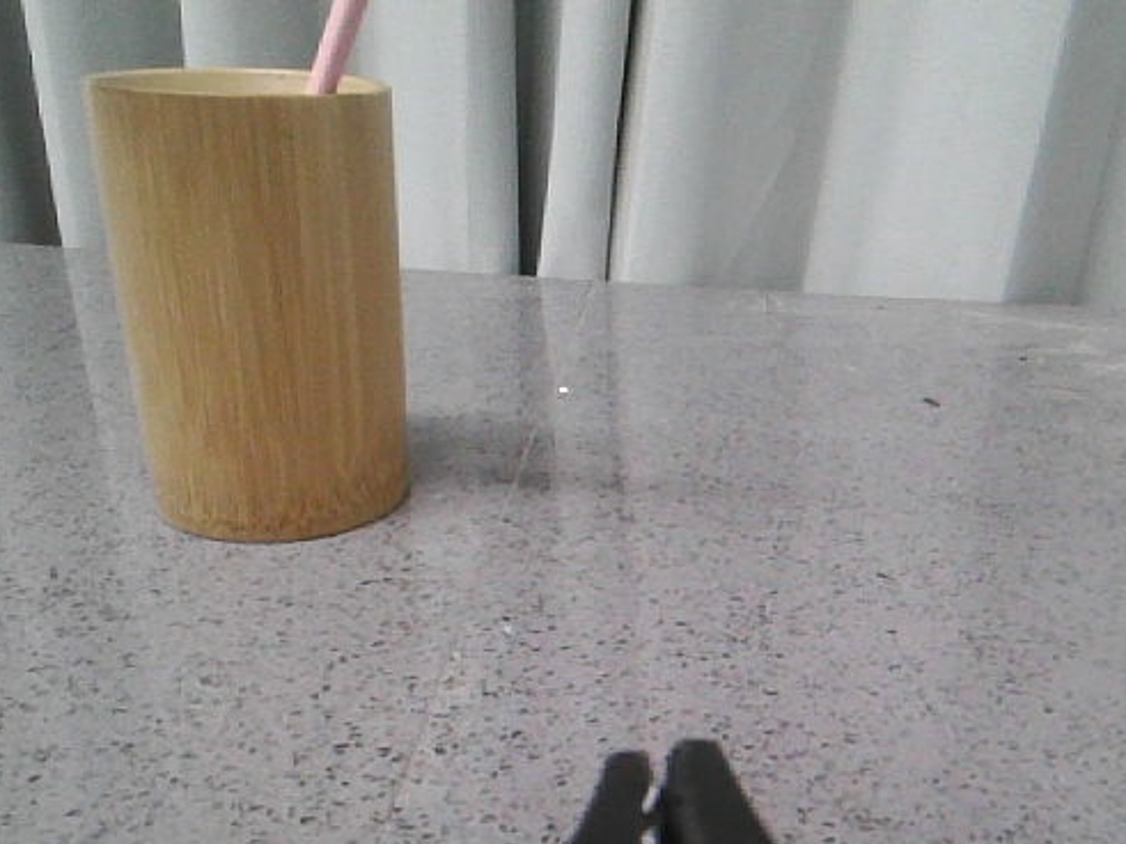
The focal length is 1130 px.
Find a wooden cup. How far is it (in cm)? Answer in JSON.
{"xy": [257, 301], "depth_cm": 31.0}
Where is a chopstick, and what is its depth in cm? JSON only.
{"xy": [340, 42], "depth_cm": 29.6}
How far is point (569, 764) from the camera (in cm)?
25.4
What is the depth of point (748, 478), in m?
0.41
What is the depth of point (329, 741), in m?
0.26
